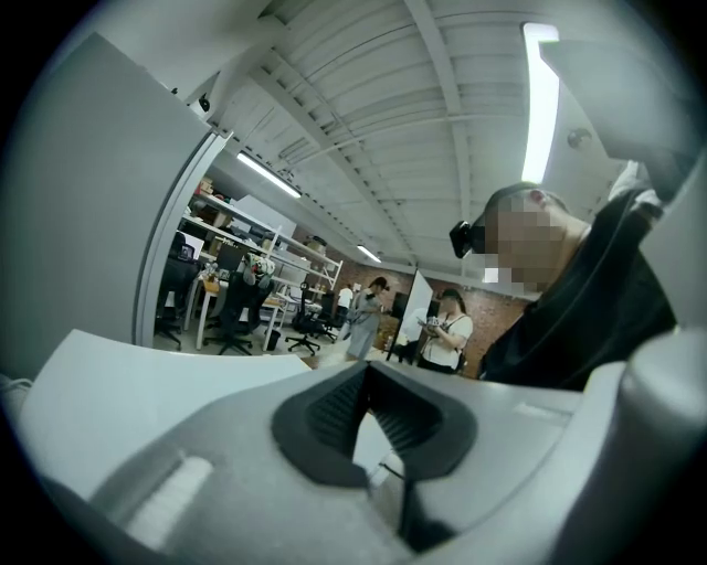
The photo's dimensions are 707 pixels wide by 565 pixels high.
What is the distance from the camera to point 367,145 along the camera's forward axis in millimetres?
1581

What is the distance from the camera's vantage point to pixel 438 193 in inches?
77.05

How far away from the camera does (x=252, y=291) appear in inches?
60.36

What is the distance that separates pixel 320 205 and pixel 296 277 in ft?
7.397

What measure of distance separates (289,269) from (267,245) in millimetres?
2023

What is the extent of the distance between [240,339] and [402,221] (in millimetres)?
3246

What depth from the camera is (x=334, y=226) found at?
3.950 metres

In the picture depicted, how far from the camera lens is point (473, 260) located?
10.605 feet

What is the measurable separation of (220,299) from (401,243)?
11.299 feet

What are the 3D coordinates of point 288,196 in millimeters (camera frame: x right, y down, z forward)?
(-1390, -1673, 3020)

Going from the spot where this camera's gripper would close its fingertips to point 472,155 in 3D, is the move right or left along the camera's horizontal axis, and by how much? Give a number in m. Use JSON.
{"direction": "right", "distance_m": 1.102}

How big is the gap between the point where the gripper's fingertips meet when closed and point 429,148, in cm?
200.0

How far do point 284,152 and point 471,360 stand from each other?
5.653 metres

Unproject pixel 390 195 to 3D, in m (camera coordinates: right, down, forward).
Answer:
(0.501, -1.304, 2.402)

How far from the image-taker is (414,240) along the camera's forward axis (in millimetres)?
3626

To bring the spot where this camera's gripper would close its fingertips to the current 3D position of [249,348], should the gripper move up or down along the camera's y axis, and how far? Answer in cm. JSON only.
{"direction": "down", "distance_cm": 82.6}

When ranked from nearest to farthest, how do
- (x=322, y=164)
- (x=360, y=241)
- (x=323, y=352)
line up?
(x=322, y=164)
(x=323, y=352)
(x=360, y=241)

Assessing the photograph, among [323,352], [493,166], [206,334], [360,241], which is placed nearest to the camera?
[493,166]

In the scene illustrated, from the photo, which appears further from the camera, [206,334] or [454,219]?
[454,219]

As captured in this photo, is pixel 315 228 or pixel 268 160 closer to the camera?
pixel 268 160

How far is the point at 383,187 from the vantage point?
2.243m

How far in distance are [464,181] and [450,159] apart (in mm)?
279

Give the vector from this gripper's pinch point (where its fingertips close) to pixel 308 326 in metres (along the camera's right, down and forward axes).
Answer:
(-0.813, 0.704, 2.507)

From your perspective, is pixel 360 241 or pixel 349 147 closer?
pixel 349 147

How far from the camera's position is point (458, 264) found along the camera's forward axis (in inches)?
153.59

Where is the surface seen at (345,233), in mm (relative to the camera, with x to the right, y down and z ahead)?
(-333, -1212, 4236)

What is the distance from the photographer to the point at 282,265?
449.8 cm
